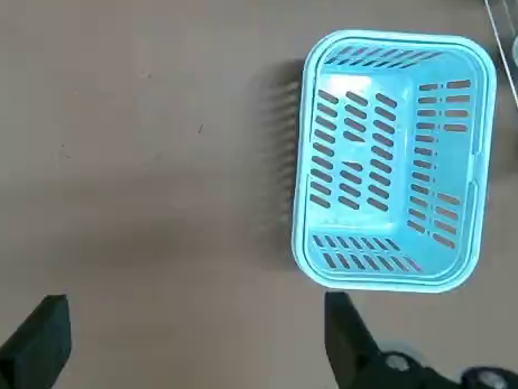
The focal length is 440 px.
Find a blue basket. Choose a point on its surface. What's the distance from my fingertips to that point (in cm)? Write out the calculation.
Where the fingertips would meet: pixel (200, 296), depth ≈ 15.6 cm
Blue basket: pixel (392, 164), depth ≈ 60.3 cm
Forward = object depth - fingertip depth = 60.3 - 15.6 = 44.7 cm
Right of the fingertips ≈ 24.3 cm
Down from the fingertips ≈ -2.7 cm
Total distance = √(forward² + right² + down²) = √(44.7² + 24.3² + (-2.7)²) = 50.9 cm
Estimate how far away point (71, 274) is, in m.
0.61
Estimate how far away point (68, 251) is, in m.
0.61
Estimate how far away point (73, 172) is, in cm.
60.4
